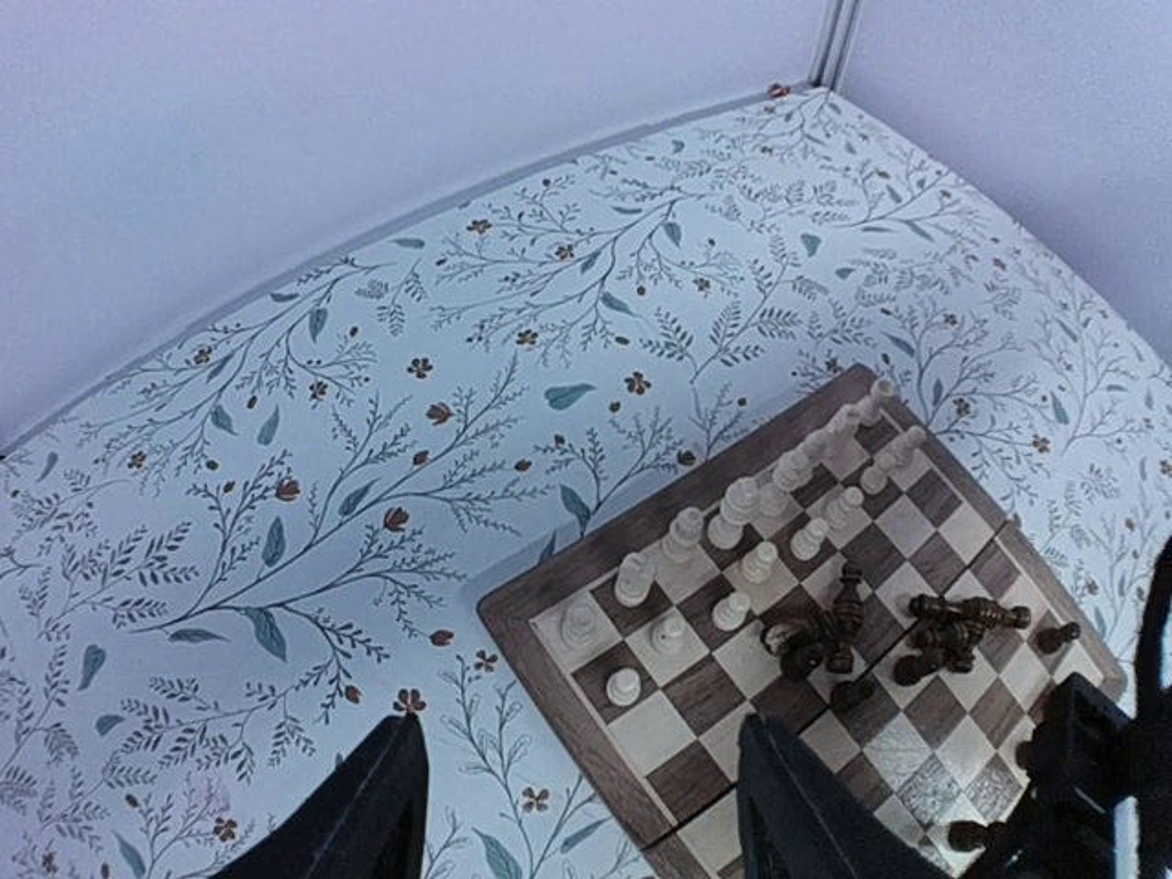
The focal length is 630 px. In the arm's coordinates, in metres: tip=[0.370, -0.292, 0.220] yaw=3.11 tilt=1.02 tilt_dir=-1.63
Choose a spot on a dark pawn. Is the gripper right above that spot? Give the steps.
Dark pawn: at (848, 694)
Spot straight below the gripper: (565, 775)
Offset right in the picture ≈ 0.135 m
Offset up in the picture ≈ 0.030 m
Picture right, in the arm's axes = (cos(yaw), sin(yaw)) = (cos(3.11), sin(3.11)) = (-1.000, 0.032)
Picture up, in the arm's axes = (-sin(yaw), cos(yaw)) = (-0.032, -1.000)
Move = offset right * picture right + offset up * picture up = 0.135 * (-1.000, 0.032) + 0.030 * (-0.032, -1.000) = (-0.136, -0.026) m
Target = tip + move = (0.370, -0.292) + (-0.136, -0.026) = (0.234, -0.318) m
Distance to move = sqrt((-0.136)^2 + (-0.026)^2) = 0.138 m
Lined up (within 0.02 m)? 0.138 >= 0.02, so no
